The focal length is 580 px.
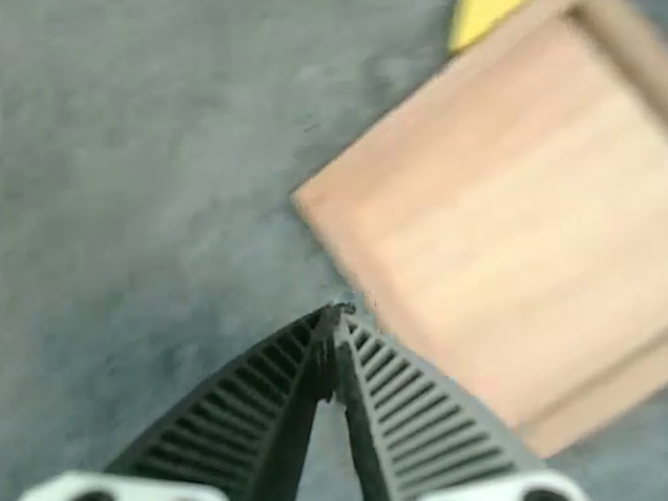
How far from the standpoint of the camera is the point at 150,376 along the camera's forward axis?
24.4 centimetres

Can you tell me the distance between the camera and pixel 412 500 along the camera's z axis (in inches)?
2.98

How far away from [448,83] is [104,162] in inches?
5.87

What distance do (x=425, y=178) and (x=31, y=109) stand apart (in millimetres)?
182

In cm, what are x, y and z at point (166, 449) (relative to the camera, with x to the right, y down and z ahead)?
(-2.4, 2.9, 8.7)

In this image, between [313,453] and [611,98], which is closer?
[611,98]

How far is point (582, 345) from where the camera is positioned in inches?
7.38

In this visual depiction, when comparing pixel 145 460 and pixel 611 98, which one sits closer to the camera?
pixel 145 460

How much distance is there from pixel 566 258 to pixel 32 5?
0.823ft

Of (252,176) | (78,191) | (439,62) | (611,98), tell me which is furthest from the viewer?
(78,191)

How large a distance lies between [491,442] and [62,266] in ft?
0.74

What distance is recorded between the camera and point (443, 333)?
20.1cm

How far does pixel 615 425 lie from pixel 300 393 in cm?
12.9

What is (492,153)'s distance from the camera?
0.20 m

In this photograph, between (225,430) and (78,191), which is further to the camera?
(78,191)

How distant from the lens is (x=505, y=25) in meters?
0.19

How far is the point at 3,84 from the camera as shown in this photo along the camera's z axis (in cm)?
27.0

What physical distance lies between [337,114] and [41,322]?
0.16 m

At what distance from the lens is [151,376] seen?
24.3cm

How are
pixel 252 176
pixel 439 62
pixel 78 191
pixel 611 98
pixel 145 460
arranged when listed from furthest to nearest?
1. pixel 78 191
2. pixel 252 176
3. pixel 439 62
4. pixel 611 98
5. pixel 145 460

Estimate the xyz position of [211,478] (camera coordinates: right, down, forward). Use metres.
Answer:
(-0.017, 0.032, 0.083)

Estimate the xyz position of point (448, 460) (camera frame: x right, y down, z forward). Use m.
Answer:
(0.016, 0.029, 0.082)

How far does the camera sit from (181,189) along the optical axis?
0.784 feet
